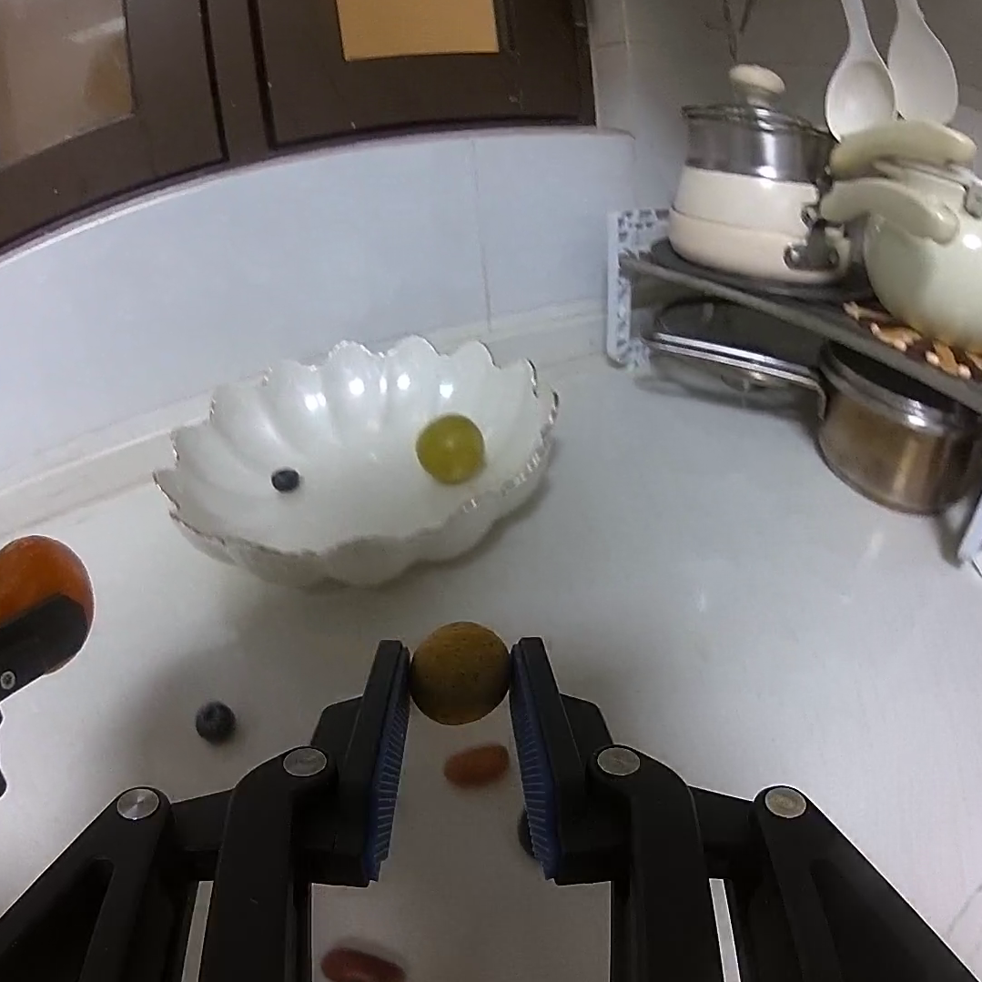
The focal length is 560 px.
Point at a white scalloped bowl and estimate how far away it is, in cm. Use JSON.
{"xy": [233, 434], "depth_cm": 43.6}
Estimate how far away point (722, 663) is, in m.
0.269
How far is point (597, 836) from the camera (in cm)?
6.2
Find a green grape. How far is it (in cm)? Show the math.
Position in the image: (449, 450)
Edges: (427, 424), (477, 474)
Apparent size = √((477 - 427)² + (474 - 424)²) = 71 px
Physical size ≈ 5.0 cm
Distance from the camera = focal length × physical size / apparent size = 560 × 5.0 / 71 = 39.4 cm
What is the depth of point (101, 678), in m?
0.291
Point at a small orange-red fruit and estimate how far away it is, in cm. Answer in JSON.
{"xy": [476, 764], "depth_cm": 22.9}
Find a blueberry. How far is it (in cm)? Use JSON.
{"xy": [288, 480], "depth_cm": 41.6}
